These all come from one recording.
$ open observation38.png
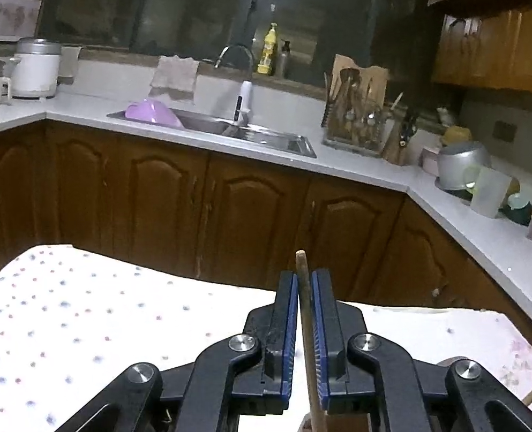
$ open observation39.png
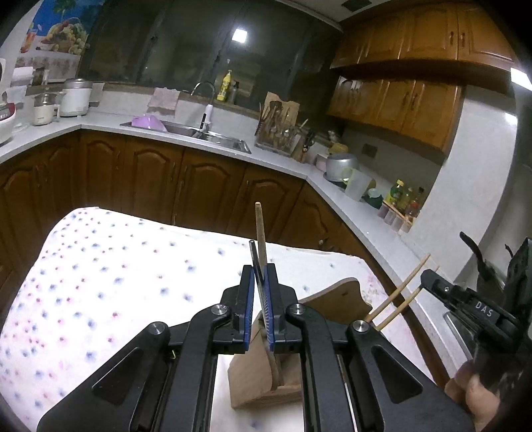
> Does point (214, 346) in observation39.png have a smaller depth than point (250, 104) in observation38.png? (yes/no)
Yes
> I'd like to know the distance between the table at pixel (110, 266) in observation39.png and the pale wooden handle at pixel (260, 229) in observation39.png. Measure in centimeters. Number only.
29.0
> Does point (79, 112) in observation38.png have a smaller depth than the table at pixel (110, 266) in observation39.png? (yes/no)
No
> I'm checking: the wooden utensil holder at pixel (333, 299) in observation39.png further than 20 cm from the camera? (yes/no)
No
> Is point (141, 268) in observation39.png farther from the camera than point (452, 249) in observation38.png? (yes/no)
No
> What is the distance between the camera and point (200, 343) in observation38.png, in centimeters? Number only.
34.8
